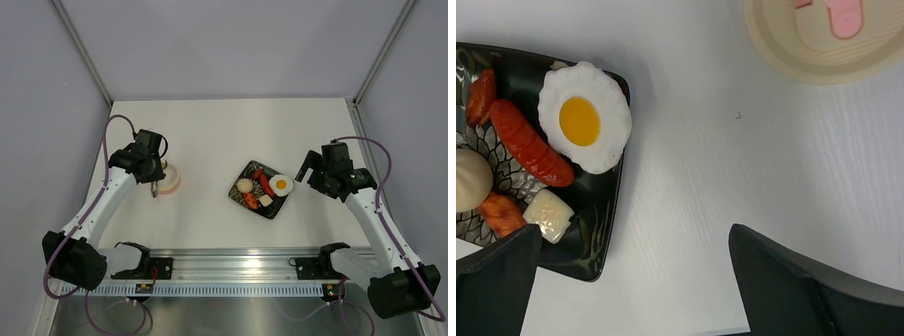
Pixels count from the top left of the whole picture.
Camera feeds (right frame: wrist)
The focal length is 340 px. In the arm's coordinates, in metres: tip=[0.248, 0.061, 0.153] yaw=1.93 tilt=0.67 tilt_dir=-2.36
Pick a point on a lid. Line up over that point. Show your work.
Lid: at (822, 32)
Where the gripper would land: (687, 167)
Error right in the picture ≈ 0.087 m
Error up in the picture ≈ 0.098 m
Picture right, in the arm's axes = (cos(yaw), sin(yaw)) = (cos(1.93), sin(1.93)) = (-0.352, 0.936)
Picture up, in the arm's axes = (-sin(yaw), cos(yaw)) = (-0.936, -0.352)
Move = error right × picture right + error up × picture up = 0.087 × (-0.352, 0.936) + 0.098 × (-0.936, -0.352) = (-0.122, 0.047) m
Goal = tip + move = (0.248, 0.061) + (-0.122, 0.047) = (0.126, 0.108) m
Distance to move = √((-0.122)² + 0.047²) = 0.131 m
Lined up already (within 0.02 m)? 0.131 ≥ 0.02, so no
